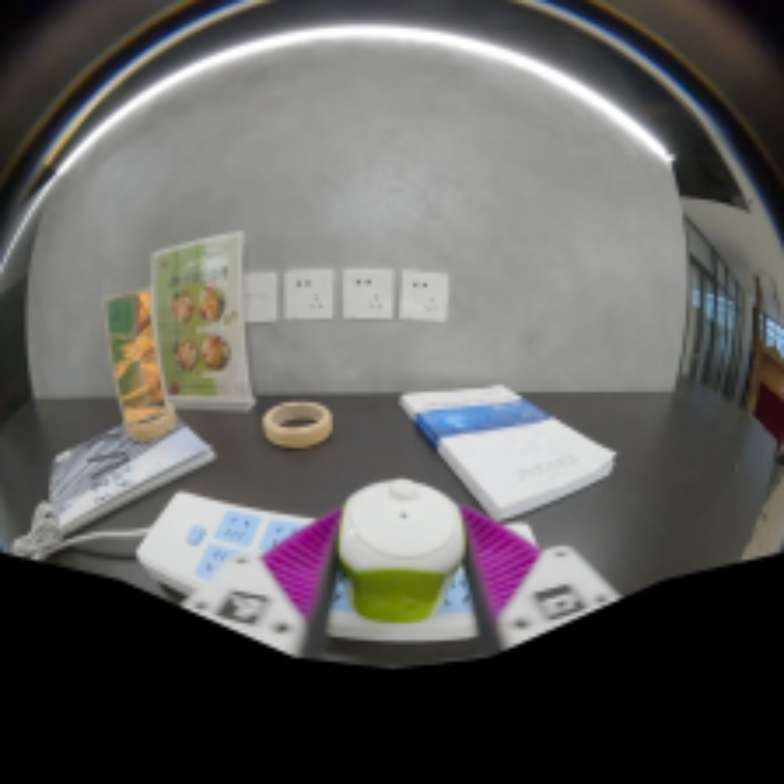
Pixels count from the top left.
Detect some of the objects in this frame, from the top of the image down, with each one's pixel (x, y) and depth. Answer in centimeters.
white wall socket: [260, 288], 48.9 cm
white wall socket: [365, 292], 51.4 cm
white wall socket: [306, 292], 50.2 cm
white wall socket: [425, 295], 52.9 cm
tan tape roll: [320, 428], 40.4 cm
white book: [516, 456], 35.4 cm
white power strip: [190, 540], 18.1 cm

